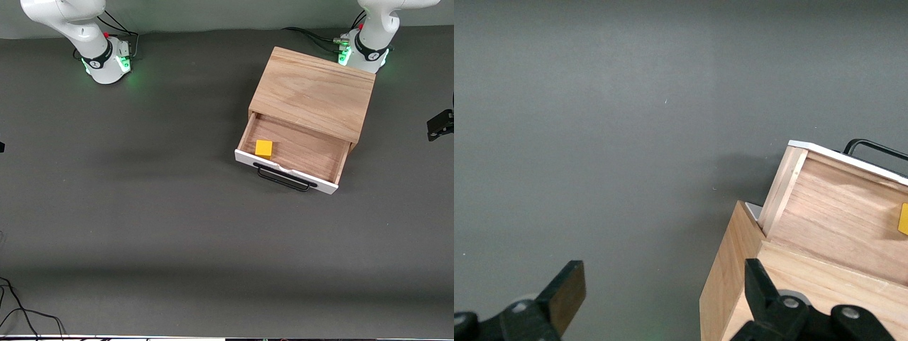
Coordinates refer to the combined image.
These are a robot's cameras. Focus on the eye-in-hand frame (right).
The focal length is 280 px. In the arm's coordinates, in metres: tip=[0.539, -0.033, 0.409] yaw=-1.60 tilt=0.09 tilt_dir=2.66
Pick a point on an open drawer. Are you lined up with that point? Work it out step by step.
Open drawer: pixel (841, 205)
Going straight down, the gripper lands at: (686, 169)
Error right in the image ≈ 0.262 m
Error up in the image ≈ -0.047 m
Image right, in the arm's axes = (cos(yaw), sin(yaw)) = (cos(-1.60), sin(-1.60)) = (-0.029, -1.000)
Image up, in the arm's axes = (-sin(yaw), cos(yaw)) = (1.000, -0.029)
Move = error right × image right + error up × image up = 0.262 × (-0.029, -1.000) + (-0.047) × (1.000, -0.029) = (-0.055, -0.261) m
Goal = tip + move = (0.539, -0.033) + (-0.055, -0.261) = (0.484, -0.294) m
Length of the move = √((-0.055)² + (-0.261)²) = 0.267 m
Lined up (within 0.02 m)? 0.267 ≥ 0.02, so no
